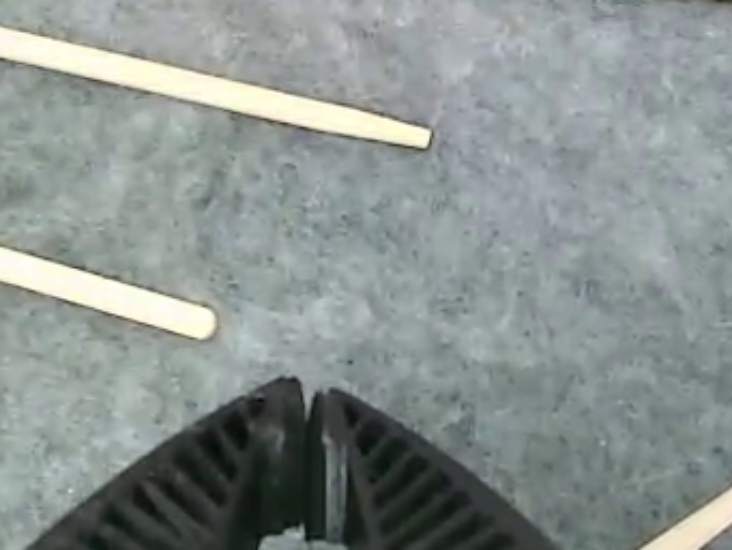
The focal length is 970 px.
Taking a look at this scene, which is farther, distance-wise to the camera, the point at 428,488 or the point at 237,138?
the point at 237,138

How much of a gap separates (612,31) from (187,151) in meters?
0.091

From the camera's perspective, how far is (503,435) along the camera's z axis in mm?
173

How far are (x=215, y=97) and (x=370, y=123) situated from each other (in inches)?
1.17

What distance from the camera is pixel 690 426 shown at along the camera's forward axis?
0.577ft

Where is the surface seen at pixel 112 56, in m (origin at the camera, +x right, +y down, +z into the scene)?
(-0.048, -0.041, 0.184)

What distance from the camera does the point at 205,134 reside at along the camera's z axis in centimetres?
18.2

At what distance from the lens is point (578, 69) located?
0.196m

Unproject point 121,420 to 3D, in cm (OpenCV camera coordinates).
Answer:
(-4.1, 2.4, 16.5)

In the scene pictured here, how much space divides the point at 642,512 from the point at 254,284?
0.257ft

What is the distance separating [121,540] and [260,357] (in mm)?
72

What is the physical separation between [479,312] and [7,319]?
0.272 ft

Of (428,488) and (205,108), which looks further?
(205,108)

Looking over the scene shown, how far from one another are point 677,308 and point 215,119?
0.094m

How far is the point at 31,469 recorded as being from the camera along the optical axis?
0.161 m

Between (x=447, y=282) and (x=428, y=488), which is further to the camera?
(x=447, y=282)

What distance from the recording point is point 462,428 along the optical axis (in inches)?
6.81

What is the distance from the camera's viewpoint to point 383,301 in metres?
0.174

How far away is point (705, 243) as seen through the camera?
18.6cm

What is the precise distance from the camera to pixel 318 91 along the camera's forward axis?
0.187 meters

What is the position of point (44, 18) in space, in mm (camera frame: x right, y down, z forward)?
(-62, -49, 186)
